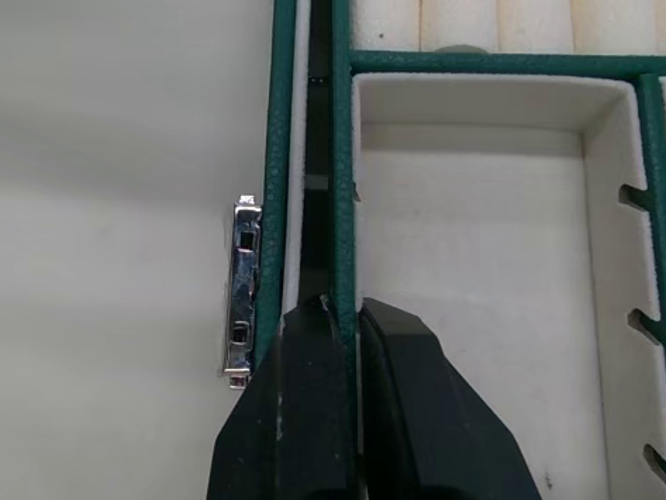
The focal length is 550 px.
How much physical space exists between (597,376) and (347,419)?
0.074 meters

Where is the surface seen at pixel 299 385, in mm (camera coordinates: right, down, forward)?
(-4, 17, 67)

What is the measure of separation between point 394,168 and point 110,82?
0.098 m

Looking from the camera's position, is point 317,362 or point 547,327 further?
point 547,327

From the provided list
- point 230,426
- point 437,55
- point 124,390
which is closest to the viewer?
point 230,426

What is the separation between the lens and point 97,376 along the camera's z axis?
5.77 inches

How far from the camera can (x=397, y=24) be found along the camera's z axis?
0.116 meters

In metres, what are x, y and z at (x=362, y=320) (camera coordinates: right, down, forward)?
(0.005, 0.011, 0.087)

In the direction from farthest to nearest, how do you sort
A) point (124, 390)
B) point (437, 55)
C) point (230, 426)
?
point (124, 390) → point (437, 55) → point (230, 426)

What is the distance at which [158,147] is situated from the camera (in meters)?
0.164

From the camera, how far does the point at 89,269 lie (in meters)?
0.154

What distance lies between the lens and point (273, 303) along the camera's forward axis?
0.096 metres

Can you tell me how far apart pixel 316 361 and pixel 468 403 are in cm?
2.0

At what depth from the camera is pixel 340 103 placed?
0.105 meters

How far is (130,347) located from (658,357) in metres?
0.125

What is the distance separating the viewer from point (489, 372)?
0.114 metres

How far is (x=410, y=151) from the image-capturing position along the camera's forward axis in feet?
0.416

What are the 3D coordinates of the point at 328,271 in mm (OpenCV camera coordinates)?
(-1, 4, 97)

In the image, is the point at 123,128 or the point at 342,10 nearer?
the point at 342,10

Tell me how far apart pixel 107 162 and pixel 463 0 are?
0.107m

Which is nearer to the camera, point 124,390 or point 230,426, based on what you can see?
point 230,426

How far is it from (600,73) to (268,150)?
0.070 m

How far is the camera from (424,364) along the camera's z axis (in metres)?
0.072
